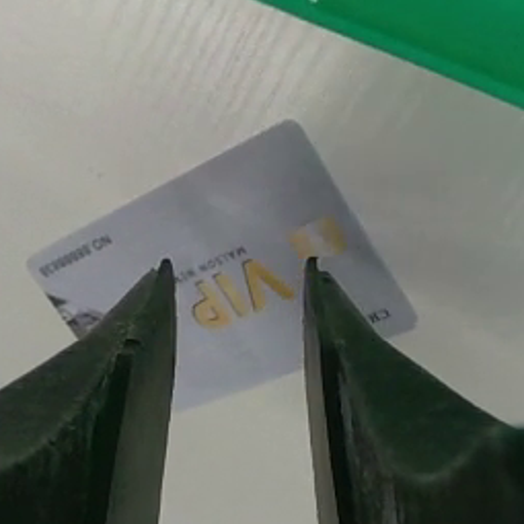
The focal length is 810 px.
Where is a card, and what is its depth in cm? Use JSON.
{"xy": [239, 222], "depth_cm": 17.9}
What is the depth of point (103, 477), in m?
0.09
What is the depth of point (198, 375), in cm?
20.1
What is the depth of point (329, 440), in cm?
8.9
